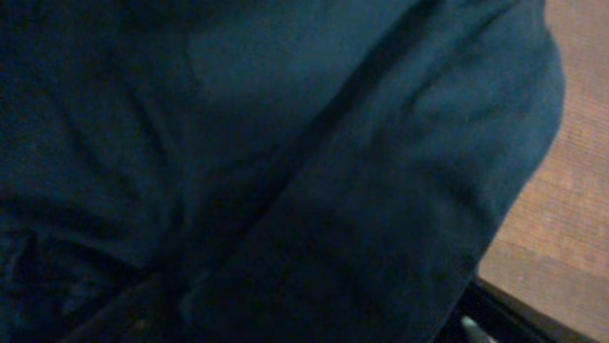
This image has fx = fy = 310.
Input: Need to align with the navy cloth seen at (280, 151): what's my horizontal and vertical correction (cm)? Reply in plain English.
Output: 1 cm left and 3 cm up in the gripper frame.
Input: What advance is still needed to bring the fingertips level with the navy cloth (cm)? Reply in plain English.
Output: 3 cm or so.
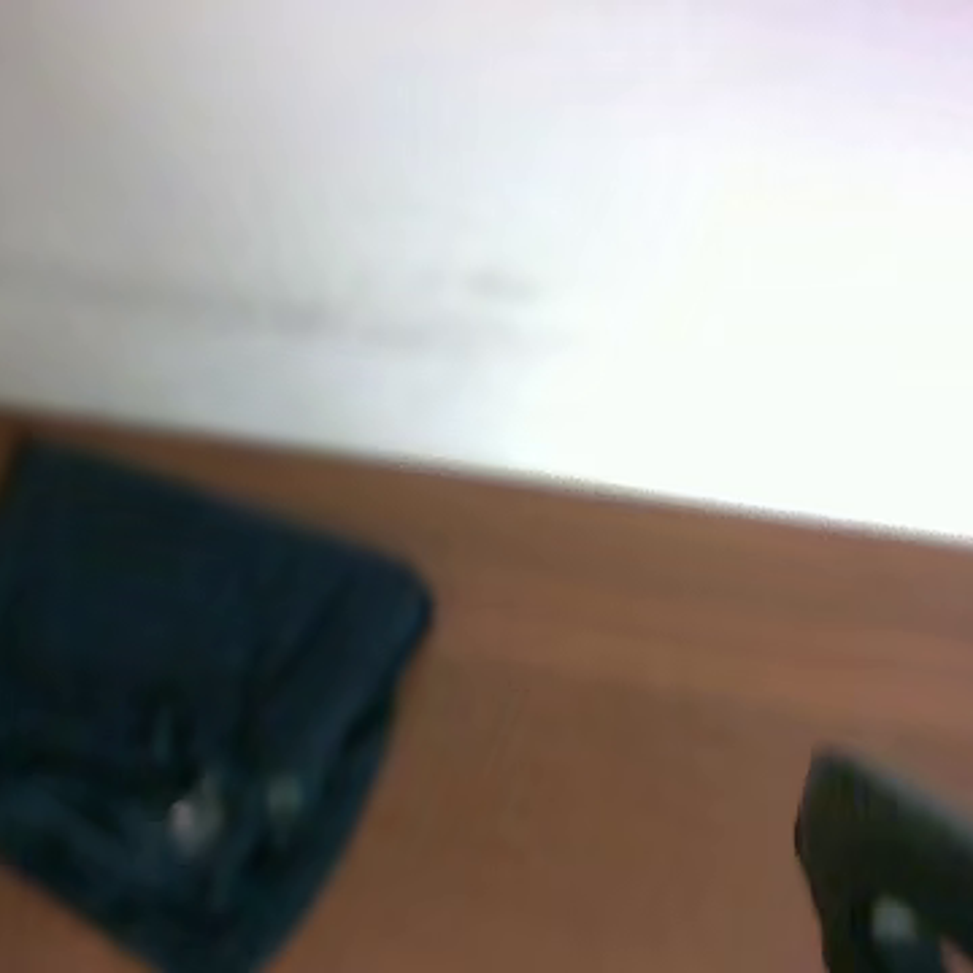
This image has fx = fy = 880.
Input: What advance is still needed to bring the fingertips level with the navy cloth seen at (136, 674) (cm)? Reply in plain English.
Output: 33 cm or so.
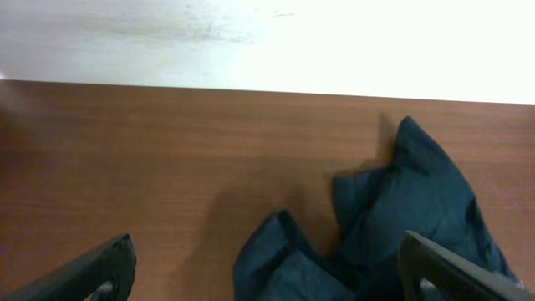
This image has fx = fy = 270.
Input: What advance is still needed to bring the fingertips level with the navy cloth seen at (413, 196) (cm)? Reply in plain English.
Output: 28 cm or so.
